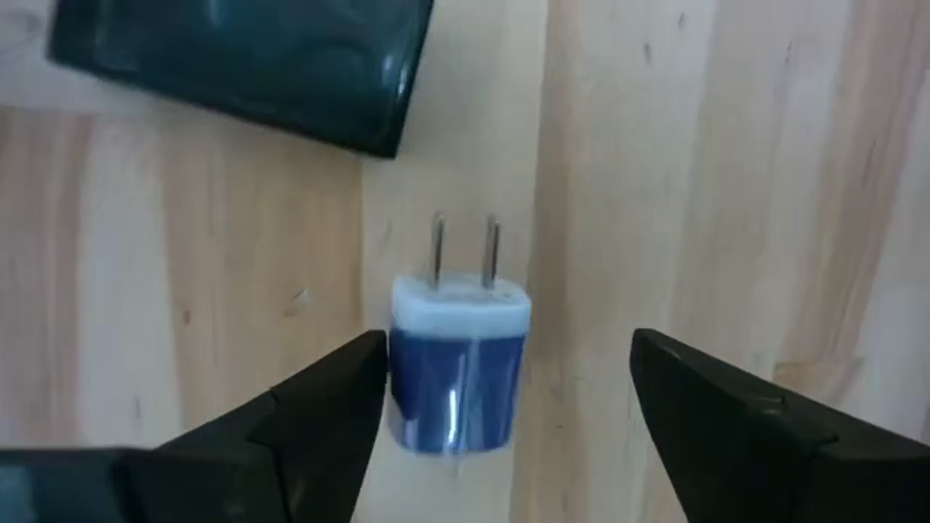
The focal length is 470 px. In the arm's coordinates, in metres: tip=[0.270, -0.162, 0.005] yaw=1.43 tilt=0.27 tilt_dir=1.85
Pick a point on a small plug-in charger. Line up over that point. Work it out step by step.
Small plug-in charger: at (459, 329)
Spot straight below the gripper: (512, 347)
Offset right in the image ≈ -0.014 m
Offset up in the image ≈ 0.008 m
Image right, in the arm's axes = (cos(yaw), sin(yaw)) = (cos(1.43), sin(1.43)) = (0.140, 0.990)
Image up, in the arm's axes = (-sin(yaw), cos(yaw)) = (-0.990, 0.140)
Move = offset right × image right + offset up × image up = -0.014 × (0.140, 0.990) + 0.008 × (-0.990, 0.140) = (-0.010, -0.013) m
Target = tip + move = (0.270, -0.162) + (-0.010, -0.013) = (0.260, -0.175) m
Distance to move = √((-0.010)² + (-0.013)²) = 0.016 m
Lined up before moving (within 0.02 m)? 0.016 < 0.02, so yes
